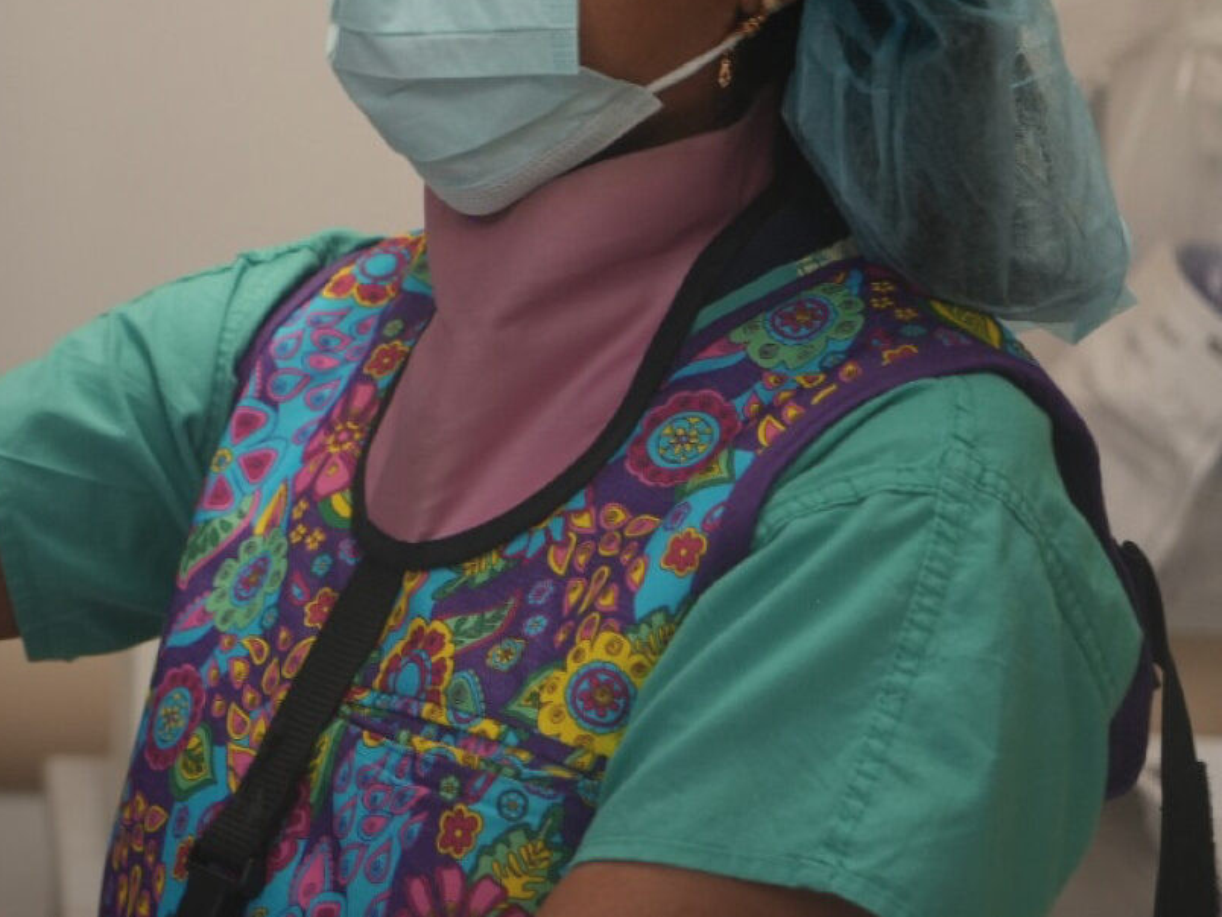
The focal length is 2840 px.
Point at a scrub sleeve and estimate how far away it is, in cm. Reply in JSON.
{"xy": [117, 447], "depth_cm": 125.0}
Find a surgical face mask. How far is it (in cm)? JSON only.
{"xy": [481, 53], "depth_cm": 111.3}
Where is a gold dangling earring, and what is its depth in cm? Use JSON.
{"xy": [743, 35], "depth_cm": 112.0}
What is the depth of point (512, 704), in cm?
105.3
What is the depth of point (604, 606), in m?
1.05
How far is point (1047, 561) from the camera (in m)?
1.02
